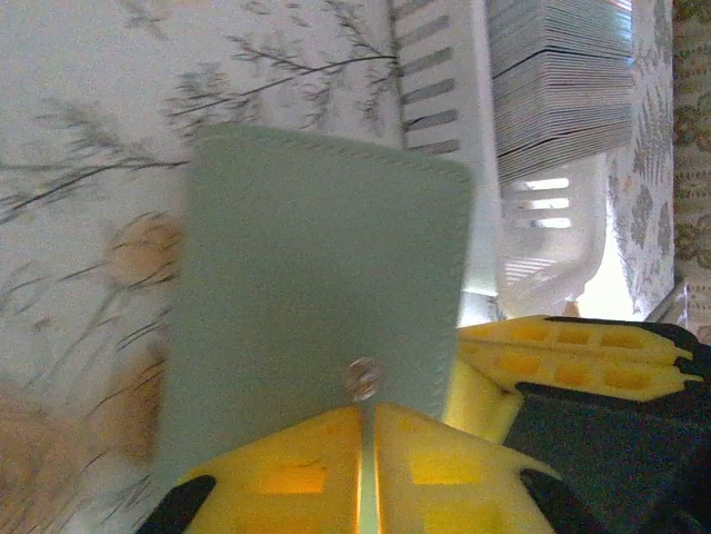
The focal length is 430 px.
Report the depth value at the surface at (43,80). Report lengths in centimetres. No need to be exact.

9 centimetres

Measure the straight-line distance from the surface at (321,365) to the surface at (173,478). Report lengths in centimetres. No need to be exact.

4 centimetres

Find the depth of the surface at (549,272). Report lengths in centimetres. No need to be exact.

19 centimetres

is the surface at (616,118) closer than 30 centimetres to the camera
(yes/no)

yes

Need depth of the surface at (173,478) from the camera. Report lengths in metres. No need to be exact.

0.09 metres

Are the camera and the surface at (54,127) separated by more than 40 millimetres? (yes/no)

yes

